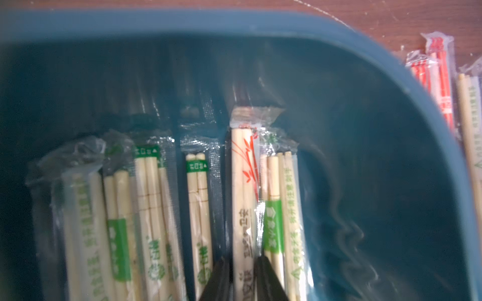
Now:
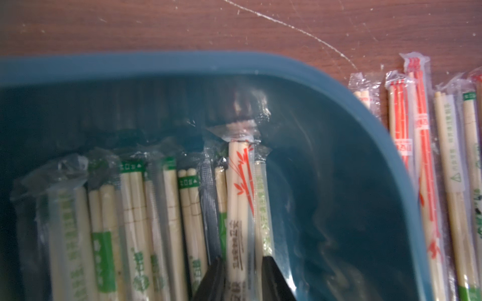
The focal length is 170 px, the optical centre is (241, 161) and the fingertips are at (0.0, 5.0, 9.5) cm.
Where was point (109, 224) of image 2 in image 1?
[124, 211]
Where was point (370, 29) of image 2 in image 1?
[389, 8]
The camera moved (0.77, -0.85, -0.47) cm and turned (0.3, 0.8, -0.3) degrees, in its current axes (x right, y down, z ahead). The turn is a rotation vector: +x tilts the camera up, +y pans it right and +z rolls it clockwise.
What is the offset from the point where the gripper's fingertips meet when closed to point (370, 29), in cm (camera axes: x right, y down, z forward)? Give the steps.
In image 1: (389, 8)
Lens distortion: small
With the camera's turn undone = (389, 8) rotated by (-0.3, -0.8, 0.3) degrees = (385, 12)
Disparity in y = 12 − 29 = -17 px
Pixels from centre = 12 − 161 = -149 px
Depth = (focal length × move down − pixels from centre × move ahead) ÷ disparity = (170 × (-0.85) − (-149) × (-0.47)) ÷ (-17) = (-144.5 − 70.03) ÷ (-17) = -214.53 ÷ (-17) = 12.6 cm
Right of the camera ≈ 9.6 cm
Down from the camera ≈ -9.2 cm
Offset = (right, down, depth) − fingertips = (9.6, -9.2, 12.6) − (0.0, 5.0, 9.5) = (9.6, -14.2, 3.1) cm
Between the fingers? no
